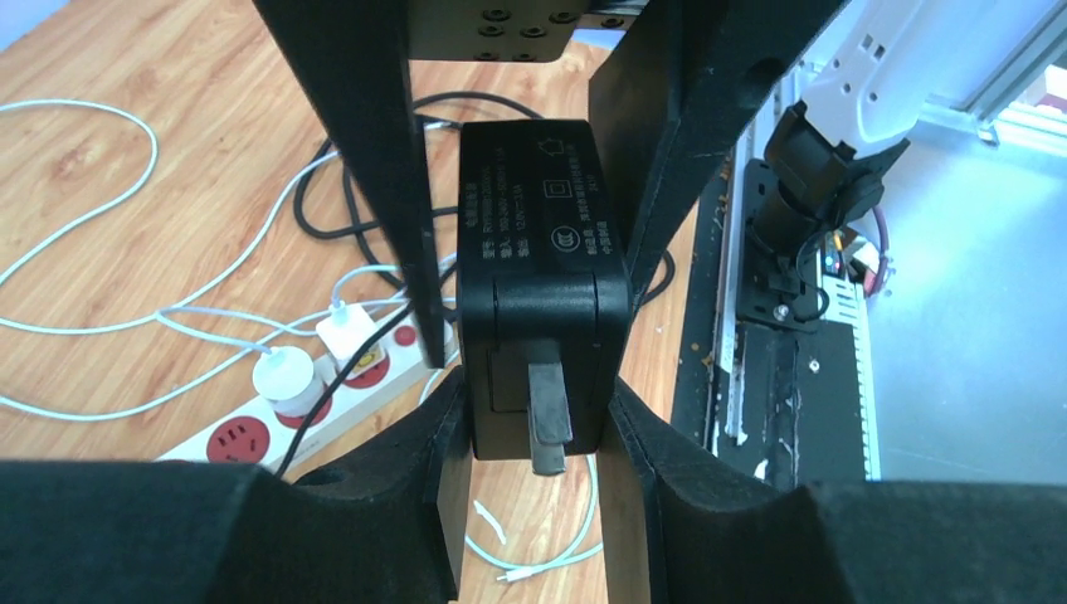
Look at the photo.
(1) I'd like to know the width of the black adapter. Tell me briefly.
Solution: Best guess: 2.9 centimeters.
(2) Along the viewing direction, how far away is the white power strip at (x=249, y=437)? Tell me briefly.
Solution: Maybe 34.1 centimeters.
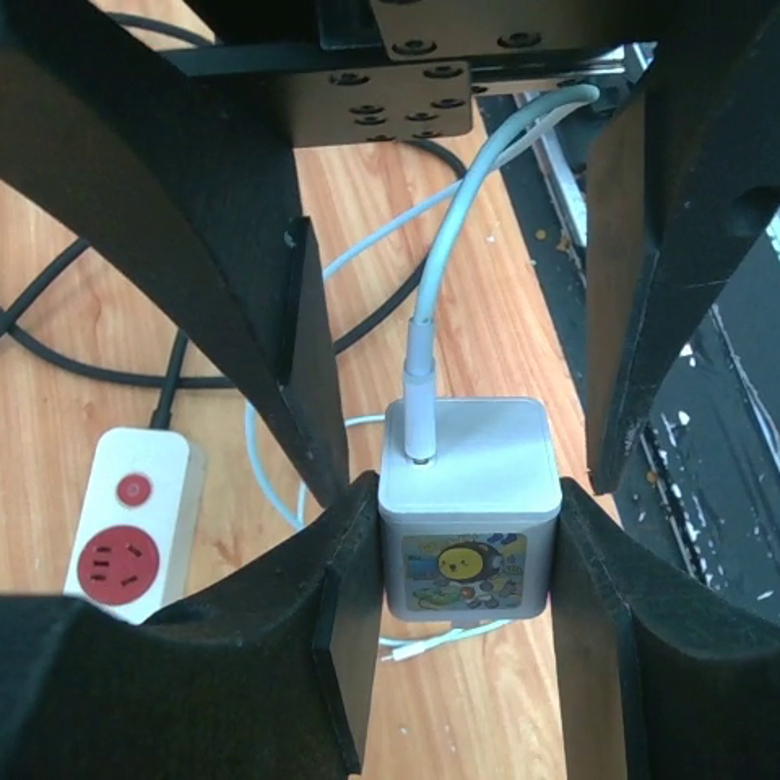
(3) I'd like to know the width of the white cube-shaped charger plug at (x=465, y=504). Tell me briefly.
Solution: Best guess: 3.0 centimeters.
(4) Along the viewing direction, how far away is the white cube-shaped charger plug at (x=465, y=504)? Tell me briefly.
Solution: Maybe 11.9 centimeters.
